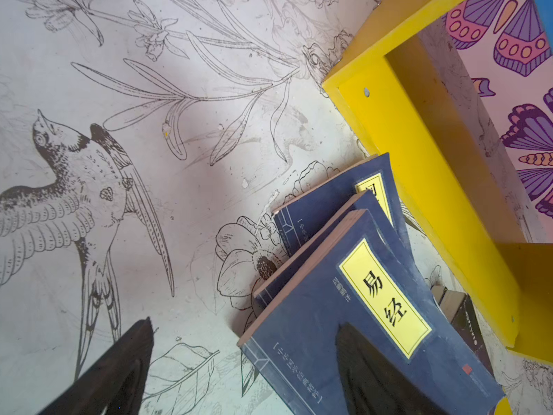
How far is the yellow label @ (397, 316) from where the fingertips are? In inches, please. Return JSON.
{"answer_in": 6.2}
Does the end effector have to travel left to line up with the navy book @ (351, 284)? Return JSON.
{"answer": false}
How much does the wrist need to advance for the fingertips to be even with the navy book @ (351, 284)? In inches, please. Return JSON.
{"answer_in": 2.7}
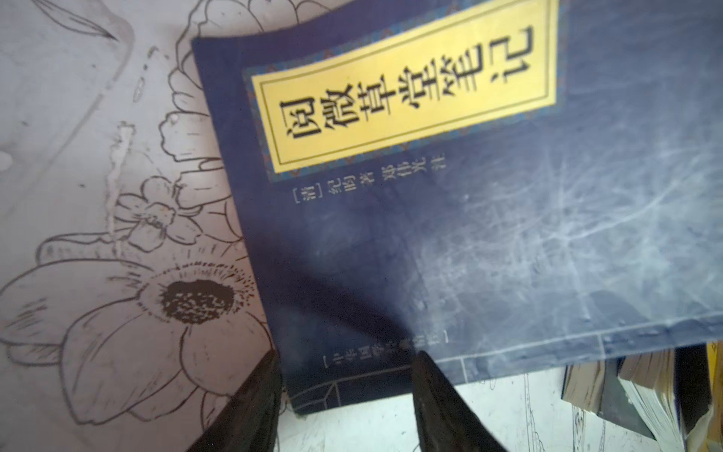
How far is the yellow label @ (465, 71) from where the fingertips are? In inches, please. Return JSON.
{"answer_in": 4.0}
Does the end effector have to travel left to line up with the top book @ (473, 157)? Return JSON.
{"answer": false}
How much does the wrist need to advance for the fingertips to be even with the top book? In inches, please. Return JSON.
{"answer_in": 0.7}
